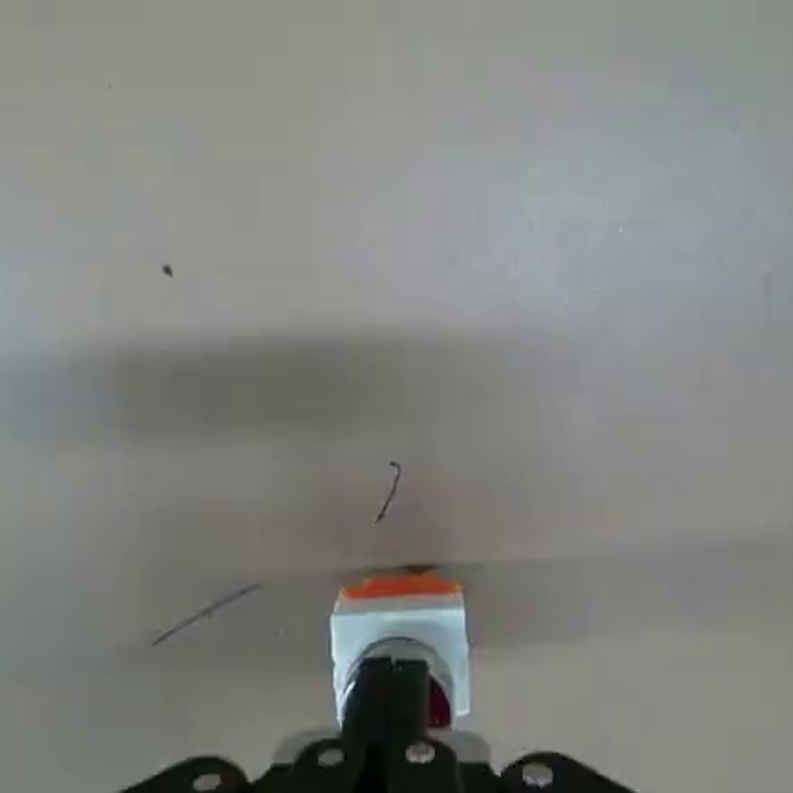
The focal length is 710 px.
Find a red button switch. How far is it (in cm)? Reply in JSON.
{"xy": [401, 640], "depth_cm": 19.4}
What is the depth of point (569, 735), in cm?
24.8
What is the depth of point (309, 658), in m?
0.243
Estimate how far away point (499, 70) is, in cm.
20.8
